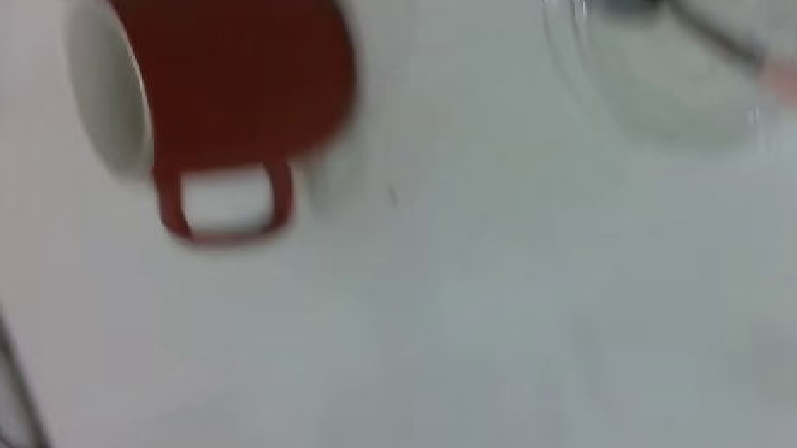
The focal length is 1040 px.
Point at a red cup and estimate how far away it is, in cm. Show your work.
Position in the image: (212, 67)
Endpoints: (87, 131), (357, 74)
Apparent size = √((357 - 87)² + (131 - 74)²) = 276 px
Real size ≈ 10.8 cm
Distance from the camera = focal length × real size / apparent size = 1040 × 10.8 / 276 = 40.7 cm
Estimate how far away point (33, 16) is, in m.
0.68
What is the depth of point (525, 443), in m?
0.42
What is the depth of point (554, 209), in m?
0.36
